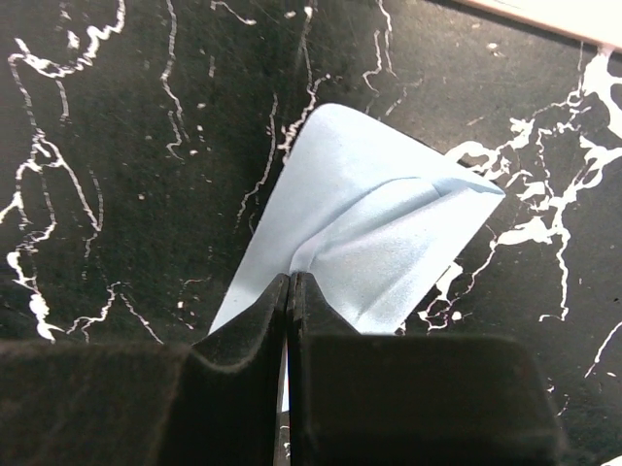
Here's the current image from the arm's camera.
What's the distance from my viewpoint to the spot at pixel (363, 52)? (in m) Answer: 0.114
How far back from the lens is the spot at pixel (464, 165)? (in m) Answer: 0.128
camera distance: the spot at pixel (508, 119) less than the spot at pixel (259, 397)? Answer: No.
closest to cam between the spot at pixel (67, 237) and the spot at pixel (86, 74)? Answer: spot at pixel (86, 74)
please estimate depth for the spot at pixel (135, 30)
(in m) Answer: 0.116
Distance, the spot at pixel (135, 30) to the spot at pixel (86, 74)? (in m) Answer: 0.023
